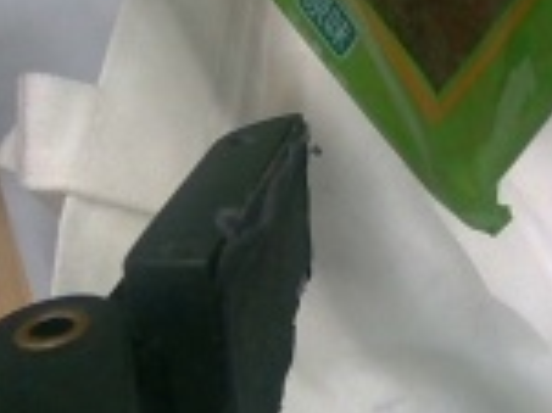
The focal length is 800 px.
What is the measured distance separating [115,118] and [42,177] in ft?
0.06

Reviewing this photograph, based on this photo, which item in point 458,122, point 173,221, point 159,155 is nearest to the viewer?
point 173,221

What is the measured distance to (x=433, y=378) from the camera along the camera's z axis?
18.4 cm

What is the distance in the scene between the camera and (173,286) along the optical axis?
0.243 ft

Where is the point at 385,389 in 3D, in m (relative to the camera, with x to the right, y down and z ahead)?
(0.025, 0.040, 0.180)

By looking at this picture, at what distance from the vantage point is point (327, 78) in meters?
0.22

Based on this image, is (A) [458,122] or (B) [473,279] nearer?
(A) [458,122]

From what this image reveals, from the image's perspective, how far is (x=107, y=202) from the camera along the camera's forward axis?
0.568 feet

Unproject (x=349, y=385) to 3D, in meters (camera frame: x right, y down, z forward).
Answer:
(0.017, 0.039, 0.179)

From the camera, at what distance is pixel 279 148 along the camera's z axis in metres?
0.10

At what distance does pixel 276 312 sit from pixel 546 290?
0.15m

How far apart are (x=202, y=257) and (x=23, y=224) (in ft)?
0.90

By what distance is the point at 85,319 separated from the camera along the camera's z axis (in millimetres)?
74

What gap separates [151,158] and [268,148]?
0.289ft

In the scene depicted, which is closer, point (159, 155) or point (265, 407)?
point (265, 407)

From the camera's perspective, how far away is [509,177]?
0.803ft

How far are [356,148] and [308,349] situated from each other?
0.182 ft

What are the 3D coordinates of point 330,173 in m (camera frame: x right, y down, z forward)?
(0.015, -0.009, 0.210)

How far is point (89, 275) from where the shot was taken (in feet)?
0.55

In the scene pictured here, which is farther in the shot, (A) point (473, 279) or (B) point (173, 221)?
(A) point (473, 279)

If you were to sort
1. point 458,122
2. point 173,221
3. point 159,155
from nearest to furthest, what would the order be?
point 173,221 < point 458,122 < point 159,155

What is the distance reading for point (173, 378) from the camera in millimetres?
77
